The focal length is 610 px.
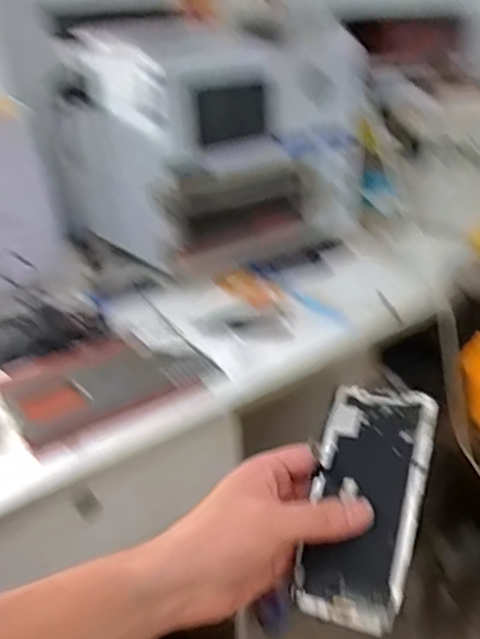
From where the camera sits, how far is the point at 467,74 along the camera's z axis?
115.4cm

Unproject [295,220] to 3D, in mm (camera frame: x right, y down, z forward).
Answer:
(91, -159, 1004)

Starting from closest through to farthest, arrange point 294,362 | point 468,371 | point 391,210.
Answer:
1. point 294,362
2. point 468,371
3. point 391,210

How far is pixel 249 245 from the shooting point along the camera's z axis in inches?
38.64

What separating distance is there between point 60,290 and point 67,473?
421mm

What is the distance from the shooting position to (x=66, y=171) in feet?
3.370

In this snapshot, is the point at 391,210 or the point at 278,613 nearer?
the point at 391,210

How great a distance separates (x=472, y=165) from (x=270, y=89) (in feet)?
1.216

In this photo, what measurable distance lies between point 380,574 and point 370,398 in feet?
0.355

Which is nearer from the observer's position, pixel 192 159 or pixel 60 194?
pixel 192 159

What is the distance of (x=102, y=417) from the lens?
0.652 m

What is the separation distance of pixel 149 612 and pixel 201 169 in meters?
0.630

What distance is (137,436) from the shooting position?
63.2 cm

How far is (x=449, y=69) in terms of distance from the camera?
3.793 feet

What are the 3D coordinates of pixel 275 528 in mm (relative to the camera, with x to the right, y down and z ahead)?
(20, 117, 337)

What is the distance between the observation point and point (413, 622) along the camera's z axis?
1.133 m

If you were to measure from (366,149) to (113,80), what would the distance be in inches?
16.15

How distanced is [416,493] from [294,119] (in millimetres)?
723

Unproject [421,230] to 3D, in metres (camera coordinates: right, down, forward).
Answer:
(0.307, -0.150, 1.038)

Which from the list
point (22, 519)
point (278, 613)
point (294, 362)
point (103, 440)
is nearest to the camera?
point (22, 519)

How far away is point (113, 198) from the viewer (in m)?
1.038

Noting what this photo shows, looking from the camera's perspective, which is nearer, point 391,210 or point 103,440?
point 103,440

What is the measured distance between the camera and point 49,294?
0.929 m
